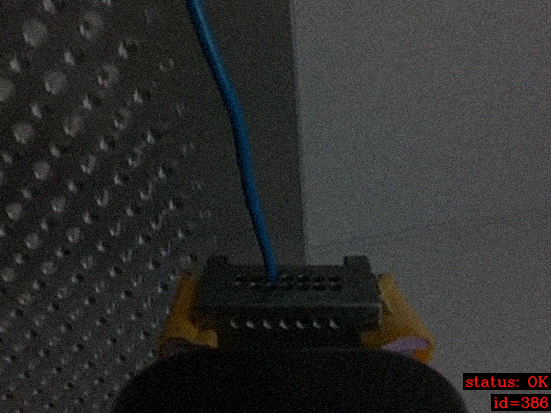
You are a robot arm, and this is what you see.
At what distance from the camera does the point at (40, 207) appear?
The depth is 23.9 centimeters.
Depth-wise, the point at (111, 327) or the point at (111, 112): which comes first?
The point at (111, 112) is nearer the lens.
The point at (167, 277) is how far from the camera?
It's about 28.2 centimeters away.
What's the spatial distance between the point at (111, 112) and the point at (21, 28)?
About 4.3 centimeters apart.
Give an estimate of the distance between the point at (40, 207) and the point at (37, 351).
Around 11.6 centimeters, point to point.
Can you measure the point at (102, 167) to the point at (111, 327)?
11.7 centimeters
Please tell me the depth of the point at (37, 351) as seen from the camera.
Roughly 30.8 centimeters from the viewpoint.
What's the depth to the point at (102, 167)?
Around 23.0 centimeters.
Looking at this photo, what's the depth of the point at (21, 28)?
Approximately 18.7 centimeters.
